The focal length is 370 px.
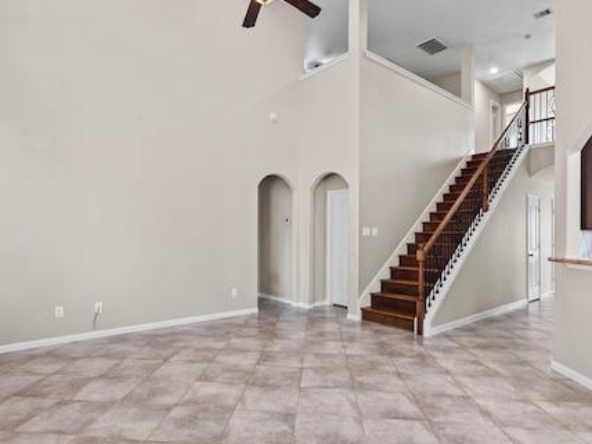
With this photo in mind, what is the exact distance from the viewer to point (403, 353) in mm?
4025

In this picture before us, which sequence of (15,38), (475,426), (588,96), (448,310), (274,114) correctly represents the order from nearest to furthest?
(475,426)
(588,96)
(15,38)
(448,310)
(274,114)

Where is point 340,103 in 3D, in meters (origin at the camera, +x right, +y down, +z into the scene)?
(0.67, -1.83, 5.82)

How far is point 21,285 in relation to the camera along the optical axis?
151 inches

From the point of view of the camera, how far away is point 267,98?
19.8 ft

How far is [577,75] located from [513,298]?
4160mm

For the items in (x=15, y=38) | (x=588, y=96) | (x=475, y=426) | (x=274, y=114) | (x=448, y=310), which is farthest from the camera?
(x=274, y=114)

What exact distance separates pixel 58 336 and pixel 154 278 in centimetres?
124

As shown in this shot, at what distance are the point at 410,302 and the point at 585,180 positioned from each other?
7.94 ft

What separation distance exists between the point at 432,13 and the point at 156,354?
7.32 meters

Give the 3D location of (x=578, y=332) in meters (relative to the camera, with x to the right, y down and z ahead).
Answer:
(2.46, 0.97, 3.34)

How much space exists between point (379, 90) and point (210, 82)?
259 cm

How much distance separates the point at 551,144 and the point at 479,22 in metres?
2.82

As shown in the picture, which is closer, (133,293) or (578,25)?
(578,25)

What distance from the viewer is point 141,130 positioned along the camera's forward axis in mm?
4699

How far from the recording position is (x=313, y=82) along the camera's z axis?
20.6ft

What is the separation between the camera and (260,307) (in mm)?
6286

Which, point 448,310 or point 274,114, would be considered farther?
point 274,114

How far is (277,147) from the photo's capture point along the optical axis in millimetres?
6152

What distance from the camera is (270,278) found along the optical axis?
23.6 ft

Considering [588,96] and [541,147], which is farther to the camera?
[541,147]

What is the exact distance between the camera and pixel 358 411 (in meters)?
2.69

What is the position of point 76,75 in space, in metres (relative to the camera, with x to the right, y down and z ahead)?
(-2.57, -1.70, 4.24)
